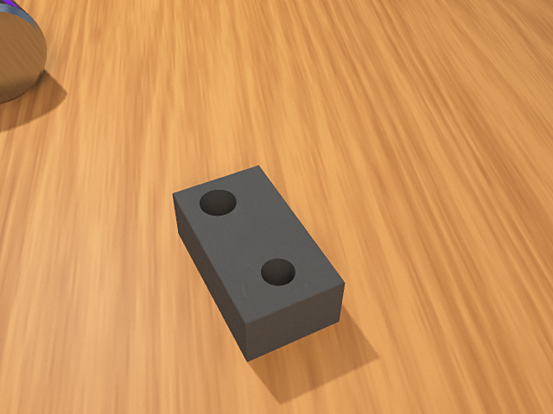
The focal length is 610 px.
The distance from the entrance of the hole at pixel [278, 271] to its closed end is 1.7 centimeters.
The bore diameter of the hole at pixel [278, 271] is 1.7 centimeters.
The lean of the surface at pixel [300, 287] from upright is 90 degrees.
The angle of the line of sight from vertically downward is 44 degrees.
